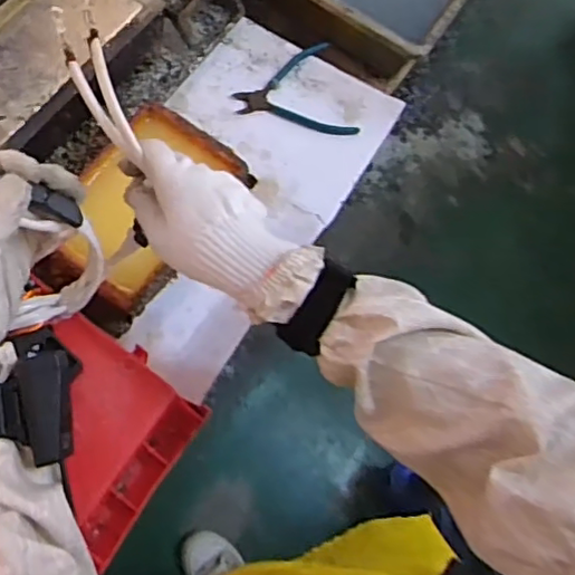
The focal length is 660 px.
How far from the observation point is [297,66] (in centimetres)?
81.2

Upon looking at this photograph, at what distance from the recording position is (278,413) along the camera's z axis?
5.103 ft

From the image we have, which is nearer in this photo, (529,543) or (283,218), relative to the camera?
(529,543)

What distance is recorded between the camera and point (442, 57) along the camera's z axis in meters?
2.063

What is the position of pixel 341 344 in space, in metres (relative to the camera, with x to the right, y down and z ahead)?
(0.029, 0.032, 0.437)

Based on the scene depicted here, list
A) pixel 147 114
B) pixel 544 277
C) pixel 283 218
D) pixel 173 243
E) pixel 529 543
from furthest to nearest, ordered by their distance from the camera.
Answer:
1. pixel 544 277
2. pixel 283 218
3. pixel 147 114
4. pixel 173 243
5. pixel 529 543

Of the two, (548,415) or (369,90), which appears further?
(369,90)

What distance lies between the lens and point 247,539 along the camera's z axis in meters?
1.458

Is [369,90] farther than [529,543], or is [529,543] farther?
[369,90]

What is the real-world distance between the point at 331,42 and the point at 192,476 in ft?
3.205

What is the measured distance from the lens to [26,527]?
0.410 meters

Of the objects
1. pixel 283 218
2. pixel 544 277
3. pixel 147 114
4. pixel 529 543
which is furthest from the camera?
pixel 544 277

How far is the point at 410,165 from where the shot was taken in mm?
1813

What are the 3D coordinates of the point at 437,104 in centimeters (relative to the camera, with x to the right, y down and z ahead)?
(41.0, -52.6, 191.5)

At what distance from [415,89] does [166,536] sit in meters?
1.333

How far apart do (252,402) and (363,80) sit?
2.929 ft

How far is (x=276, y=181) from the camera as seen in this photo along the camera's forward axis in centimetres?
75.8

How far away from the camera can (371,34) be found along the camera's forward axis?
2.592 ft

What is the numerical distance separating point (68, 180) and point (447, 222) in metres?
1.777

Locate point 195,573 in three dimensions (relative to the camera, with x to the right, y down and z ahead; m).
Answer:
(-0.187, 0.528, 1.350)

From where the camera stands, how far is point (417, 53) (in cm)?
80.1

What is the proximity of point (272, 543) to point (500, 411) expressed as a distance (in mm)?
1150

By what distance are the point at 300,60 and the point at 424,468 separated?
0.536m
